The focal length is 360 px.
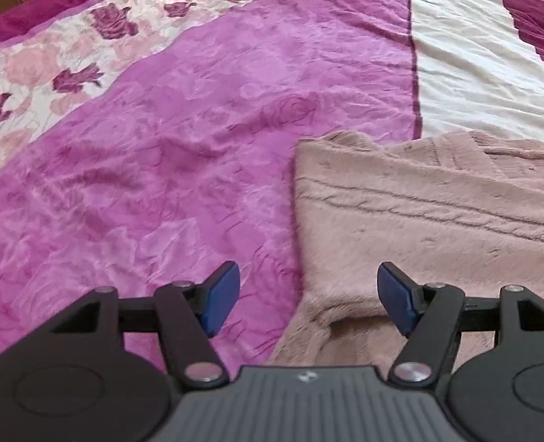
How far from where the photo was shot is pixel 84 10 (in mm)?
573

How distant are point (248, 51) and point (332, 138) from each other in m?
0.280

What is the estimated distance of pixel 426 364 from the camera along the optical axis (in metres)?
0.062

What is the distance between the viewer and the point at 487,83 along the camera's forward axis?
429mm

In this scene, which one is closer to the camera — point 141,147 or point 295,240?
point 295,240

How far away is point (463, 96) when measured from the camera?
0.399 m

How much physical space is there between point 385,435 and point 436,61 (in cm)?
58.0

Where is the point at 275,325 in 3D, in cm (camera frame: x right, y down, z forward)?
(0.1, 6.1, 20.3)

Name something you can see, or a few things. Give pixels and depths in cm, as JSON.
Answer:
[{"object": "dusty-pink knitted cardigan", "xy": [472, 222], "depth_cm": 22.9}, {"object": "bedspread", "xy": [159, 174], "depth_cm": 30.3}]

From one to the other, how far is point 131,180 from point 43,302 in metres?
0.133

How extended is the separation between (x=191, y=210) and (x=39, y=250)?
0.436ft

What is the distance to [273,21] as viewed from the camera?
63.6 centimetres

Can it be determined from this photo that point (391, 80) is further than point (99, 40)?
No

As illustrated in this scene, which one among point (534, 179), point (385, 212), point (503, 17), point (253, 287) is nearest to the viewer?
point (253, 287)

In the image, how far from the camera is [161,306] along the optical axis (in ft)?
0.294

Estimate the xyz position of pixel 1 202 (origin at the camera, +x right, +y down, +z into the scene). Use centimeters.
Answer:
(-26.4, -0.8, 27.4)

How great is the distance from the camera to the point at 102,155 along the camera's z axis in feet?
1.071

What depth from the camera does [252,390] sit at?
0.195 feet
